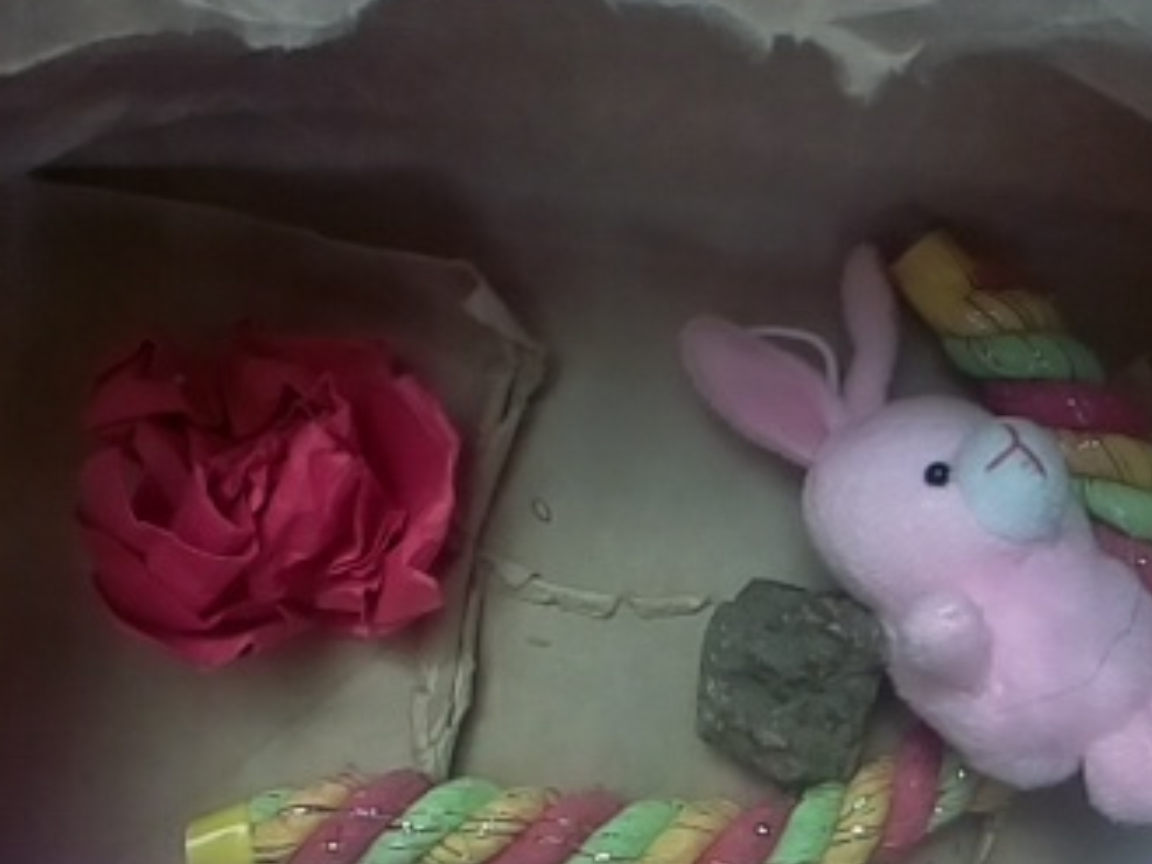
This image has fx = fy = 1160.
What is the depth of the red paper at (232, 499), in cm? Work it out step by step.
Actual span ≈ 5.6 cm
Opposite edges: (83, 490), (453, 513)
Span in pixels = √((453 − 83)² + (513 − 490)²) = 371 px
Depth = focal length × actual span ÷ span in pixels = 1160 × 5.6 ÷ 371 = 17.5 cm
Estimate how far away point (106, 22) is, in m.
0.093
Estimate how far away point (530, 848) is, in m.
0.191
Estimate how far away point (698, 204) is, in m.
0.202
